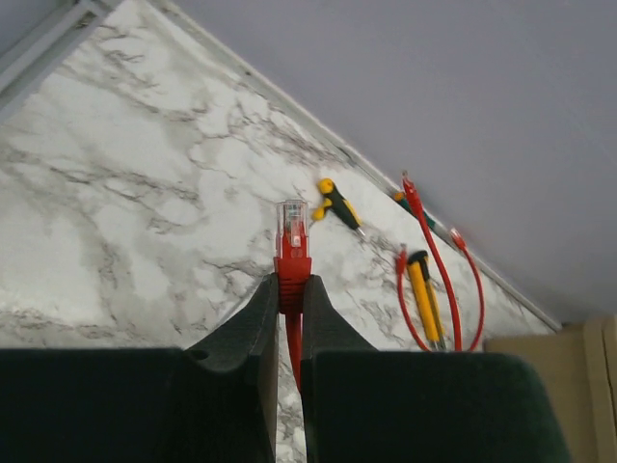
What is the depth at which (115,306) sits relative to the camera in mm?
322

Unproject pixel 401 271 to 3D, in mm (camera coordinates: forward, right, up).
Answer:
(522, 124, -49)

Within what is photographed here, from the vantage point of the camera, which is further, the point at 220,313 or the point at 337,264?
the point at 337,264

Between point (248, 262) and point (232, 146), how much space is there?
132mm

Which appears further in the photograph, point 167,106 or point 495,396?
point 167,106

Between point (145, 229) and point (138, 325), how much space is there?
0.087 meters

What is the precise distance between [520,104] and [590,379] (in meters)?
0.338

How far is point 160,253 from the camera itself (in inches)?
13.88

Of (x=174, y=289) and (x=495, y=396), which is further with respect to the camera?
(x=174, y=289)

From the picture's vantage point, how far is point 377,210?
0.532 meters

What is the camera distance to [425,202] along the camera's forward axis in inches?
23.23

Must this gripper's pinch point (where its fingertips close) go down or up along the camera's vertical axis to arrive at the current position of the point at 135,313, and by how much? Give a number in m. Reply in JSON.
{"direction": "down", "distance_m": 0.048}

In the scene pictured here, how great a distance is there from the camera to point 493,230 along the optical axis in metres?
0.595

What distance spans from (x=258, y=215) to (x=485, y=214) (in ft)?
1.161

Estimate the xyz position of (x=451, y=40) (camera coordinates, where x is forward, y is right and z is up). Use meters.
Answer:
(0.366, 0.137, 0.191)

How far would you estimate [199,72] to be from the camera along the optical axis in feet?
1.373

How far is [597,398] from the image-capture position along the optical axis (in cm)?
44.2

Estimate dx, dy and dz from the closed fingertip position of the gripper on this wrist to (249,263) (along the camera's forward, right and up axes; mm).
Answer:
(252, -60, -10)

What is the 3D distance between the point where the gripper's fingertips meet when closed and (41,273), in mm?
255

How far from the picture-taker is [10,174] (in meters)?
0.299

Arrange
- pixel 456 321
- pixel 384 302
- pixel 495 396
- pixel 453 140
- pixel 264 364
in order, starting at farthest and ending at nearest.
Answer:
pixel 456 321 > pixel 384 302 > pixel 453 140 > pixel 264 364 > pixel 495 396

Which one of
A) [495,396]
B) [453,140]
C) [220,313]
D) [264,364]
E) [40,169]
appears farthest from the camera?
[453,140]

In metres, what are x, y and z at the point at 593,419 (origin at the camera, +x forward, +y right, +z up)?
(0.441, 0.332, -0.216)

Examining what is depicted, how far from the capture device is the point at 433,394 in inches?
1.25

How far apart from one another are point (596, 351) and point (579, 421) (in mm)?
86

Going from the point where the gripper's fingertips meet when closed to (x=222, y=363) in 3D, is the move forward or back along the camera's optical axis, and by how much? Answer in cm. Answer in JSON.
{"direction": "back", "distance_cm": 8.1}

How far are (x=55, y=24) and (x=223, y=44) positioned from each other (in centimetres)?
16.9
